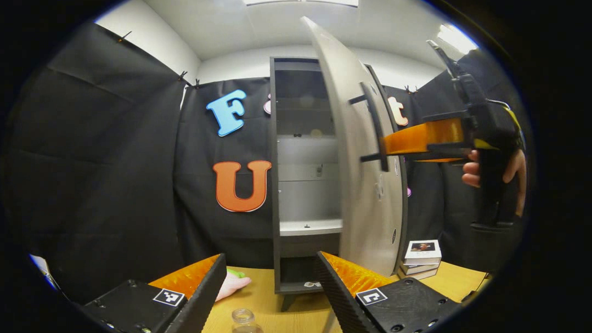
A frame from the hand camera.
Please report the distance between the lens and point (267,77). Round it. 109 cm
How far is point (262,261) located from the tall dark cabinet located at (304,176)? Round it. 59 cm
Compute the depth of the tall dark cabinet located at (304,176) in camera coordinates. Round it. 72 cm
